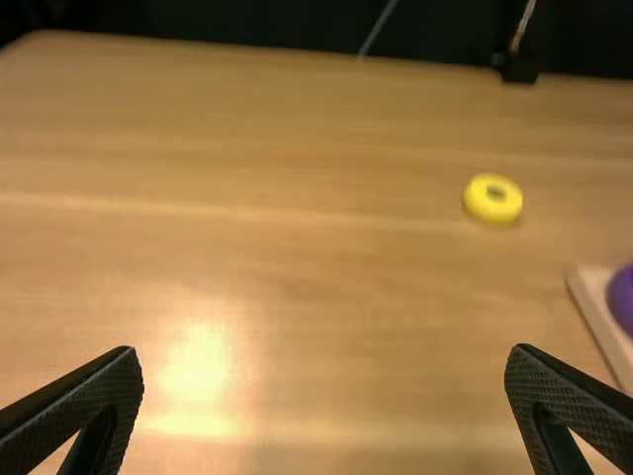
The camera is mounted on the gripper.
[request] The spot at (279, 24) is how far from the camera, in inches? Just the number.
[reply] 22.9
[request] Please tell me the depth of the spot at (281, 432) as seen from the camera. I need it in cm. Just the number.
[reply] 19.5
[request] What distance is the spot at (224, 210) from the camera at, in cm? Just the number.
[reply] 31.0
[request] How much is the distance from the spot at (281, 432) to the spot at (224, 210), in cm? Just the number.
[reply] 17.6
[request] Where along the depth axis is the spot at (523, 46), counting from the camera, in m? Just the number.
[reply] 0.555
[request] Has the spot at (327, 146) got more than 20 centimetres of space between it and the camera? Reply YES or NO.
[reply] YES
